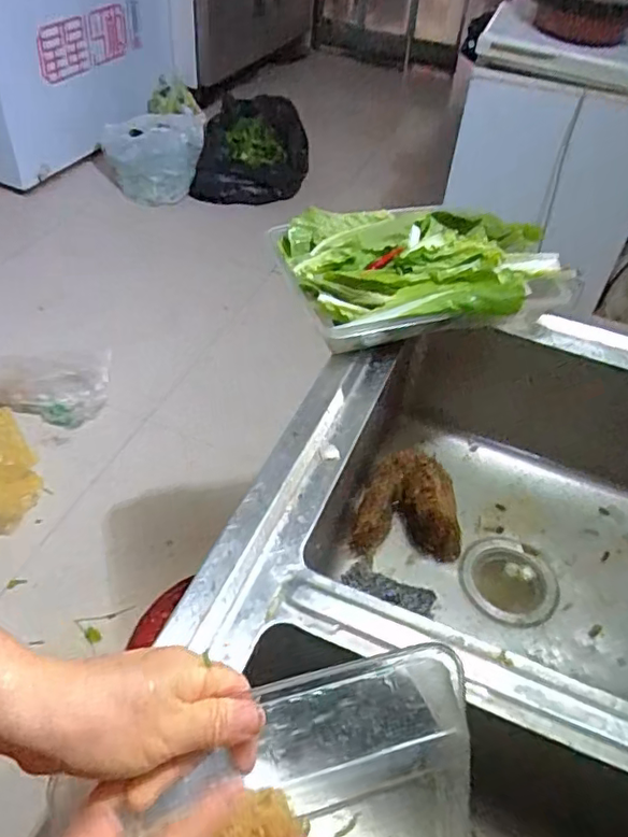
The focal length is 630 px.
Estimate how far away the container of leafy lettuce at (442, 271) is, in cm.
74.3
